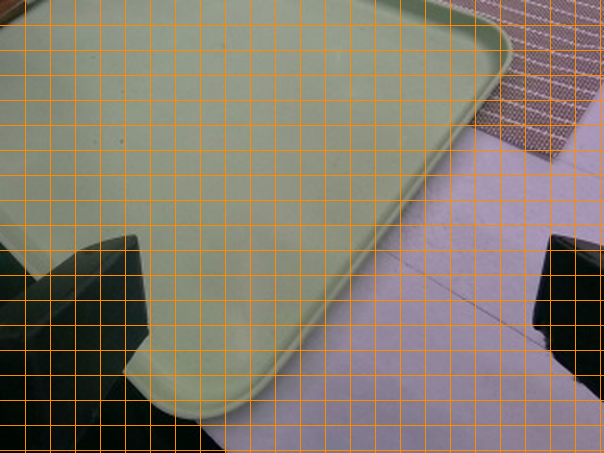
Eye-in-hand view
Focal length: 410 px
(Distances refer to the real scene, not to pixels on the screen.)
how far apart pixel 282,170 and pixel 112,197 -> ~3.7 inches
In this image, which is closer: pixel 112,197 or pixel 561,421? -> Pixel 561,421
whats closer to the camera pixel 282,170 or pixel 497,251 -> Pixel 497,251
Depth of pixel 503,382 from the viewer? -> ~6.3 inches
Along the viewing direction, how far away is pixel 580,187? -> ~7.8 inches
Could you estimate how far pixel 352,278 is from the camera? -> ~7.4 inches
